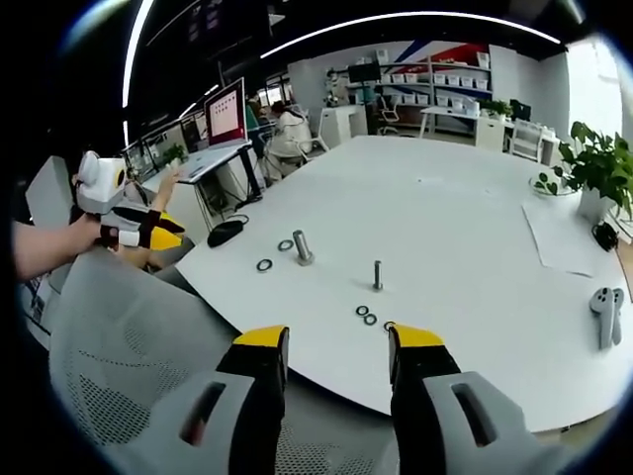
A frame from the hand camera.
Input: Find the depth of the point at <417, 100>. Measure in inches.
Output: 163.6 inches.
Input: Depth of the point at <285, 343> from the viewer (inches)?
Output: 3.7 inches.
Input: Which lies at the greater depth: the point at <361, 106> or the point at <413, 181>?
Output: The point at <361, 106>.
